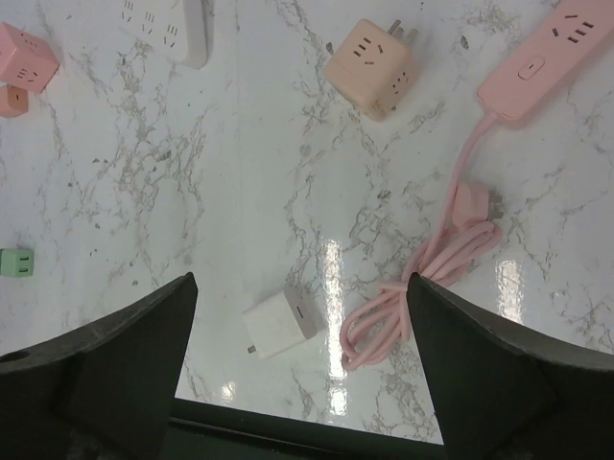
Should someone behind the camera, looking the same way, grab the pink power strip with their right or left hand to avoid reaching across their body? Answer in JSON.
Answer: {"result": "right"}
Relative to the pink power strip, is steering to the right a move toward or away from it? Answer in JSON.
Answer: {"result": "toward"}
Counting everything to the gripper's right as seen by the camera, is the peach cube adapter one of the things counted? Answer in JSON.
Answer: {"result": "yes"}
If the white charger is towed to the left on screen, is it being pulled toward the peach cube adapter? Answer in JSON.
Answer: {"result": "no"}
